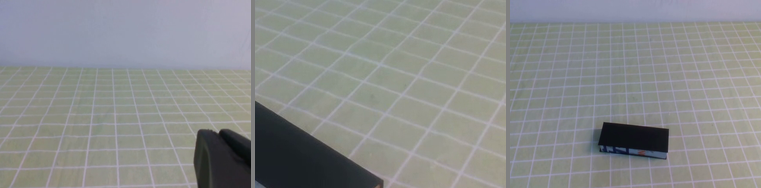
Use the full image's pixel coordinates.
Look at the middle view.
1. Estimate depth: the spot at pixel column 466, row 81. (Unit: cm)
I'd estimate 59.7 centimeters.
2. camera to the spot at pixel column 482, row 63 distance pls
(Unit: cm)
Around 62.8 centimeters.
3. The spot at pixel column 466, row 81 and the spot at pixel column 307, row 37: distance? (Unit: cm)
Estimated: 21.6 centimeters.
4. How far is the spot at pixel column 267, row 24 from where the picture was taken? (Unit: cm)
Around 70.1 centimeters.
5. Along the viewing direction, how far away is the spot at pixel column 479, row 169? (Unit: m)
0.486 meters from the camera.
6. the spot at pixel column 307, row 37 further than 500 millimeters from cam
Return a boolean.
True
